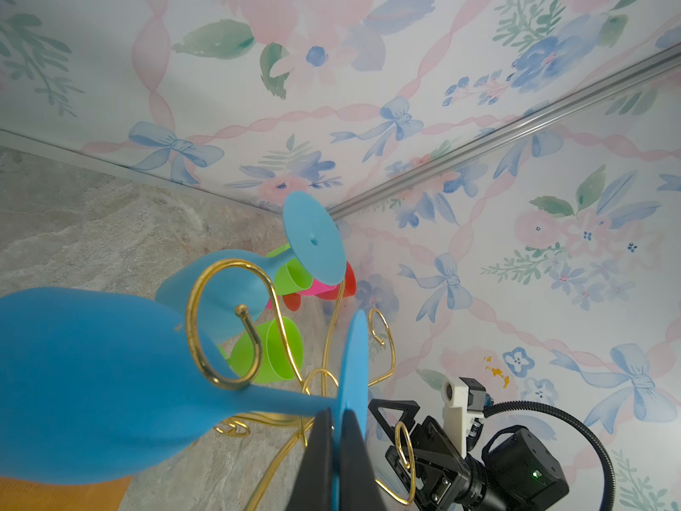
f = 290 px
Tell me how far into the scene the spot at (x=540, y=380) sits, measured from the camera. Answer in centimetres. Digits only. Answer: 65.9
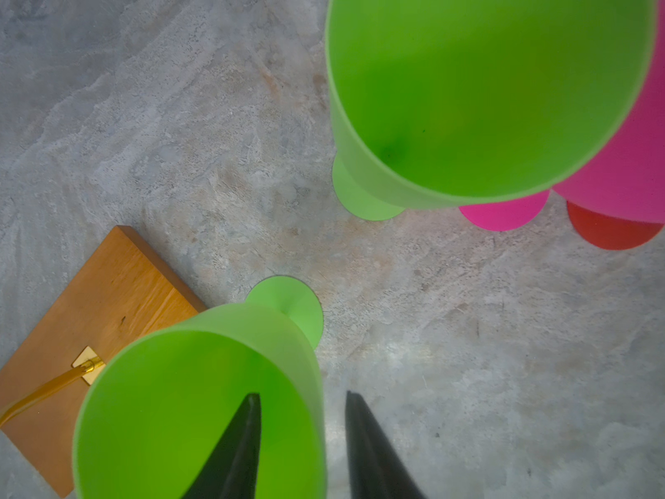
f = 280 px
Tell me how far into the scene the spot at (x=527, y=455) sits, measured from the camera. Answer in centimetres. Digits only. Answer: 25.4
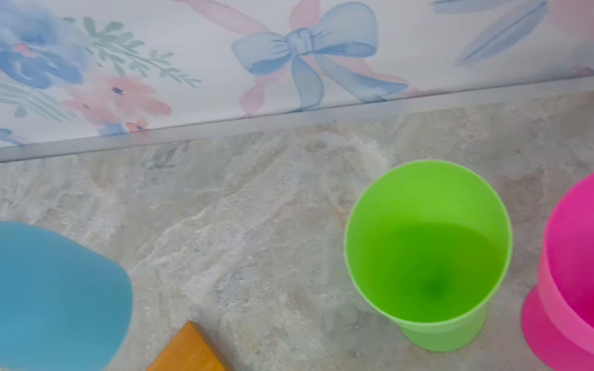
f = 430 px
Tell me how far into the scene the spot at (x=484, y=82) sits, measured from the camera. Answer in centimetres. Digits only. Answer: 44.8
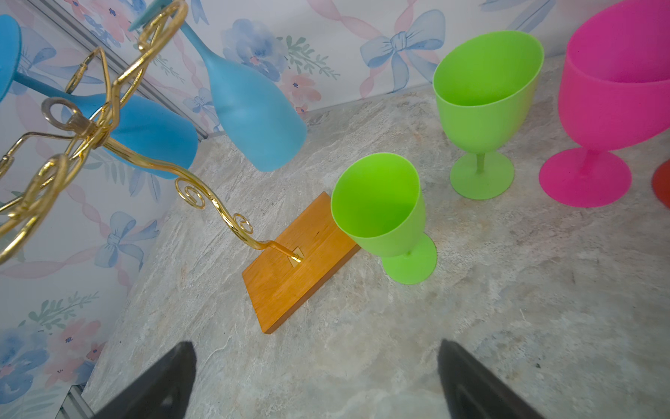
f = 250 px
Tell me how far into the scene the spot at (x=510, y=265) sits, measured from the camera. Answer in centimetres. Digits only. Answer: 30.8
